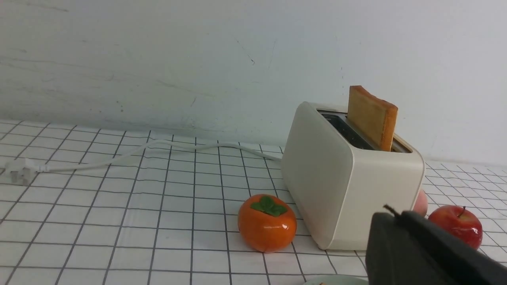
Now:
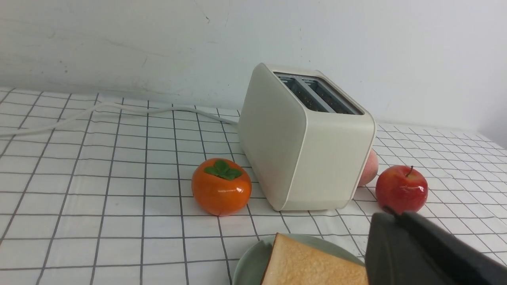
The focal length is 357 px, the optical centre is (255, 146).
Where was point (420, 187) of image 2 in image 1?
[474, 229]
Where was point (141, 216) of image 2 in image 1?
[189, 250]
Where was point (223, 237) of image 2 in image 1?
[269, 275]
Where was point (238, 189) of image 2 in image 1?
[284, 226]
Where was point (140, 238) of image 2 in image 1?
[189, 272]
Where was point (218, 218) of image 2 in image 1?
[263, 255]
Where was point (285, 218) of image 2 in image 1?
[331, 258]
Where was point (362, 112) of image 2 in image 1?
[410, 150]
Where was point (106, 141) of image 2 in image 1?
[157, 176]
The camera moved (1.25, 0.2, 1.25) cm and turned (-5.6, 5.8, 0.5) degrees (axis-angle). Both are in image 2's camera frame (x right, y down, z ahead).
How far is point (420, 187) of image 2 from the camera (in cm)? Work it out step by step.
Match in image 1: (474, 229)
Lens distortion: small
Without the rotation = (474, 229) rotated by (5.6, -5.8, -0.5) degrees = (424, 188)
Shift in x = 424 - 420 = 4 px, too small to triangulate
Depth by eye ≈ 55.6 cm
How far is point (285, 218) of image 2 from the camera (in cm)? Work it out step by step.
Match in image 1: (331, 258)
Lens distortion: small
Without the rotation = (331, 258) rotated by (5.6, -5.8, -0.5) degrees = (293, 219)
Shift in x = 293 - 285 = 8 px, too small to triangulate
Depth by eye ≈ 52.7 cm
